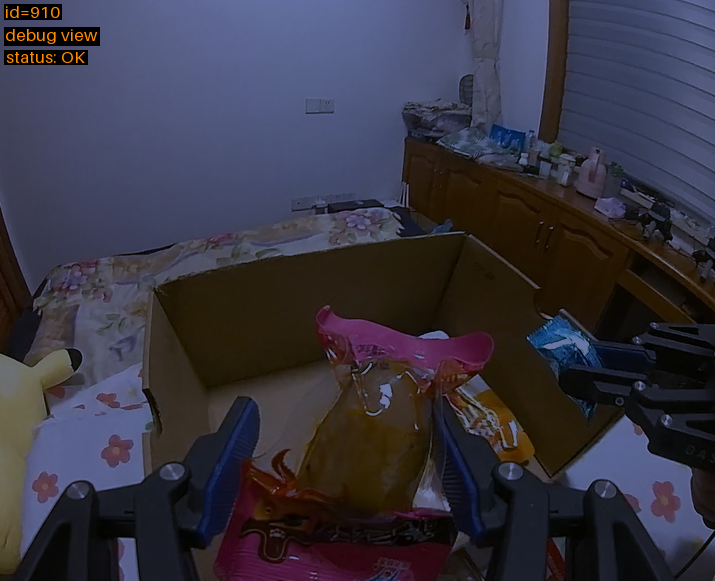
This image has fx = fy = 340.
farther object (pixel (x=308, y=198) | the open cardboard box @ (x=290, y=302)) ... pixel (x=308, y=198)
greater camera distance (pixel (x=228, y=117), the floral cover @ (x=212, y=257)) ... pixel (x=228, y=117)
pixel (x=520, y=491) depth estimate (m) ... 0.063
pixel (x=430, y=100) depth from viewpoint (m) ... 1.996
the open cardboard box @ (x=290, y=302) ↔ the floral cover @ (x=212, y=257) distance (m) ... 0.875
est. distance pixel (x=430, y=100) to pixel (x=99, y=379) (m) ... 2.288
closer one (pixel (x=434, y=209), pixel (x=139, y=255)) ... pixel (x=139, y=255)
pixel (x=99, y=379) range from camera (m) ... 0.592
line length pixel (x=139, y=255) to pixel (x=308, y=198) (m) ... 1.207
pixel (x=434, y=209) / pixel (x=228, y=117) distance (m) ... 1.303
